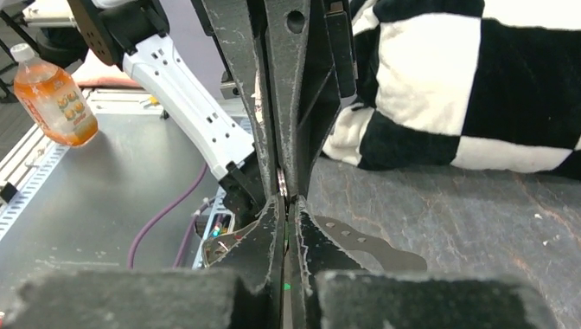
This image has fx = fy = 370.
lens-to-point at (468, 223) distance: 56.6 centimeters
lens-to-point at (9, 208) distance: 65.3 centimeters
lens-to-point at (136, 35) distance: 44.9 centimeters
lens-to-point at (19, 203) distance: 65.9 centimeters
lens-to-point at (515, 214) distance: 57.1 centimeters
